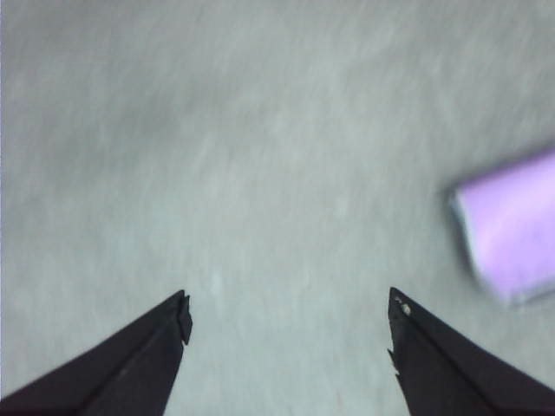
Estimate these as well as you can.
Query: What is the direct line distance between the cloth at pixel x=510, y=228 and the spot at x=159, y=97 (mm)?
Result: 310
Query: At what distance from the camera does the cloth at pixel x=510, y=228 appear (mm)?
Result: 327
Query: The spot at x=495, y=218 is how far from the camera (mm)?
Result: 325
Query: From the camera, how far is the spot at x=303, y=168 (mm)?
Result: 334
